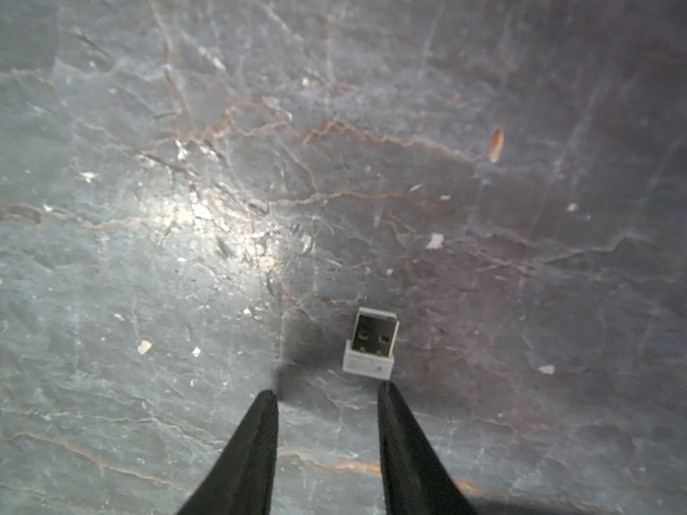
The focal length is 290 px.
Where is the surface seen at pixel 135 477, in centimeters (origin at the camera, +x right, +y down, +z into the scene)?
(-9.4, 9.2, 12.5)

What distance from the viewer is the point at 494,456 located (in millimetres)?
107

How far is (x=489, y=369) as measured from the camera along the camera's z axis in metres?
0.093

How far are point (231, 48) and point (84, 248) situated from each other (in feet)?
0.235

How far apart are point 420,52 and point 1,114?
0.354ft

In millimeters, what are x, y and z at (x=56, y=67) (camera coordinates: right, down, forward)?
(-71, -44, 65)

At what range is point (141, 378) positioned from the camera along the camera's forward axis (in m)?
0.102

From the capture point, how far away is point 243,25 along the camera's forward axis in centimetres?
6.1

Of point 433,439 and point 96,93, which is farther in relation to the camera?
point 433,439

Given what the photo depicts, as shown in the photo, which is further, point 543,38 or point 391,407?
point 391,407

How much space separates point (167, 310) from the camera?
9.0cm

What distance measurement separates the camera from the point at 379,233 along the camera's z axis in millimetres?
78

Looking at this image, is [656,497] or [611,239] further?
[656,497]

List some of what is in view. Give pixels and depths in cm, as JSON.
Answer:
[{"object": "wireless mouse receiver", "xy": [370, 343], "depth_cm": 9.1}]

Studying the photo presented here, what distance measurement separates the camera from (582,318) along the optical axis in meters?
0.085

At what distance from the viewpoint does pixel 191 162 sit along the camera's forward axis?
0.072m

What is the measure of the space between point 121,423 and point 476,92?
0.528 ft

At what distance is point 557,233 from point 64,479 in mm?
220
